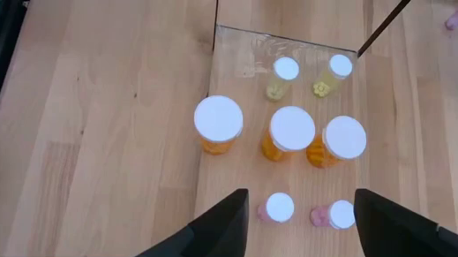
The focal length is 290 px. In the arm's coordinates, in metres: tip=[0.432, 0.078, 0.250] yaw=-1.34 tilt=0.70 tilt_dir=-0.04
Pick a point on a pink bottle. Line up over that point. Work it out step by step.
Pink bottle: pixel (333, 215)
Spot straight below the gripper: (233, 237)
Error right in the picture: about 0.083 m
Error up in the picture: about 0.016 m
Picture right, in the arm's axes = (cos(yaw), sin(yaw)) = (cos(-1.34), sin(-1.34)) = (0.229, -0.973)
Picture up, in the arm's axes = (-sin(yaw), cos(yaw)) = (0.973, 0.229)
Move = error right * picture right + error up * picture up = 0.083 * (0.229, -0.973) + 0.016 * (0.973, 0.229) = (0.035, -0.077) m
Target = tip + move = (0.432, 0.078) + (0.035, -0.077) = (0.467, 0.001) m
Distance to move = sqrt(0.035^2 + (-0.077)^2) = 0.085 m
Lined up before moving (within 0.02 m)? 0.085 >= 0.02, so no
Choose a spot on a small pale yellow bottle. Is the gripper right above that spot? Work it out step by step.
Small pale yellow bottle: pixel (338, 70)
Spot straight below the gripper: (233, 237)
Error right in the picture: about 0.097 m
Error up in the picture: about 0.174 m
Picture right, in the arm's axes = (cos(yaw), sin(yaw)) = (cos(-1.34), sin(-1.34)) = (0.229, -0.973)
Picture up, in the arm's axes = (-sin(yaw), cos(yaw)) = (0.973, 0.229)
Move = error right * picture right + error up * picture up = 0.097 * (0.229, -0.973) + 0.174 * (0.973, 0.229) = (0.192, -0.055) m
Target = tip + move = (0.432, 0.078) + (0.192, -0.055) = (0.624, 0.023) m
Distance to move = sqrt(0.192^2 + (-0.055)^2) = 0.200 m
Lined up (within 0.02 m)? 0.200 >= 0.02, so no
